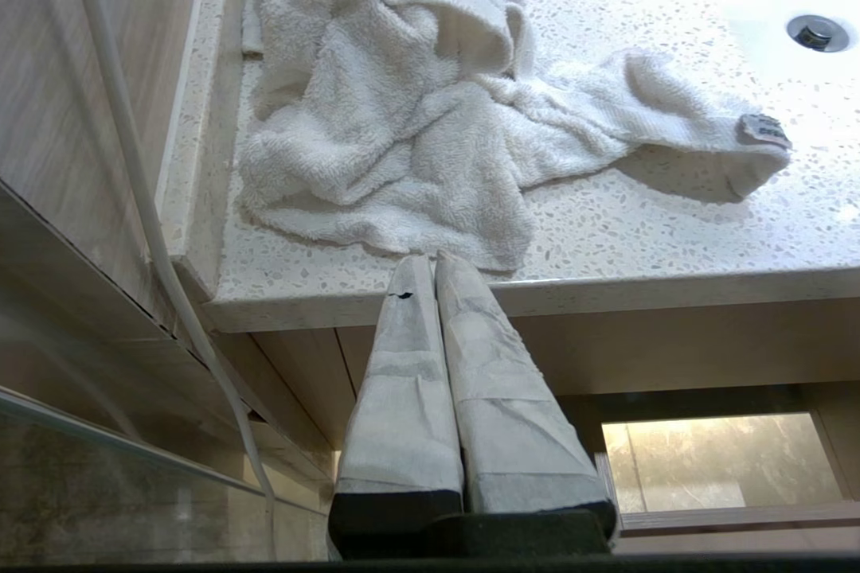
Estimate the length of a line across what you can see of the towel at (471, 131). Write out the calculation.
Physical size ~ 26.8 cm
Opposite edges: (254, 106), (782, 168)
Apparent size = sqrt((782 - 254)**2 + (168 - 106)**2) = 532 px
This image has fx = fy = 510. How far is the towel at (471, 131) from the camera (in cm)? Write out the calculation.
Distance from the camera = focal length * physical size / apparent size = 510 * 26.8 / 532 = 25.7 cm
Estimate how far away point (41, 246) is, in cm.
16.9
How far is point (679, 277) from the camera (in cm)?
25.8
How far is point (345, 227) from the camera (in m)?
0.253
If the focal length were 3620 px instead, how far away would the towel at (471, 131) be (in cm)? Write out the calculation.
Distance from the camera = focal length * physical size / apparent size = 3620 * 26.8 / 532 = 182.4 cm
